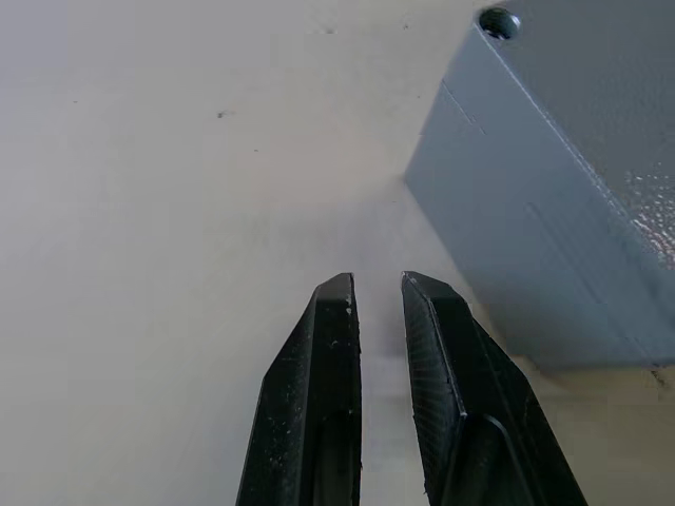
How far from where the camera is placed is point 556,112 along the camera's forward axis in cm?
7.1

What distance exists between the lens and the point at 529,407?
2.39 inches

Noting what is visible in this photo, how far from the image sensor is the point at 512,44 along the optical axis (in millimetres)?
76

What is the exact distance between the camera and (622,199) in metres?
0.07

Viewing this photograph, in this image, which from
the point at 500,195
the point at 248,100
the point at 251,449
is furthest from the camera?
the point at 248,100

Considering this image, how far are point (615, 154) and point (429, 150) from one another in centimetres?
4.6

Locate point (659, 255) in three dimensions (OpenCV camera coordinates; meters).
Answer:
(0.050, 0.000, 0.063)

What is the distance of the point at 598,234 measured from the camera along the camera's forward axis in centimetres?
7.1

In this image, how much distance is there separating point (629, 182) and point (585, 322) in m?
0.03

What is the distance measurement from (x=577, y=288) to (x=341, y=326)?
0.05 m

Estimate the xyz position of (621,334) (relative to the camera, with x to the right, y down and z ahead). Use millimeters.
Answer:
(52, 14, 74)

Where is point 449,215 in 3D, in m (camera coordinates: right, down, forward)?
(0.031, -0.011, 0.112)

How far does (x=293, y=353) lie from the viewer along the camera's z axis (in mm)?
70

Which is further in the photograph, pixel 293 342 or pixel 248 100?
pixel 248 100

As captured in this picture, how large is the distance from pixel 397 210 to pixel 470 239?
0.03 metres

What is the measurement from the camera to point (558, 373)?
9.9 centimetres

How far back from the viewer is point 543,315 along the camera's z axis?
0.09 m

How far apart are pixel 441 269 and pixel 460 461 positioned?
6.4 centimetres

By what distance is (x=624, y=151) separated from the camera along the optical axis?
0.07 meters

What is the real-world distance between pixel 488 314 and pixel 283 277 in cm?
5.8

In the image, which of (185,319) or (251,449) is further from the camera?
(185,319)

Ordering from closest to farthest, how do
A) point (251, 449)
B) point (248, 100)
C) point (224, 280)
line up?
point (251, 449)
point (224, 280)
point (248, 100)
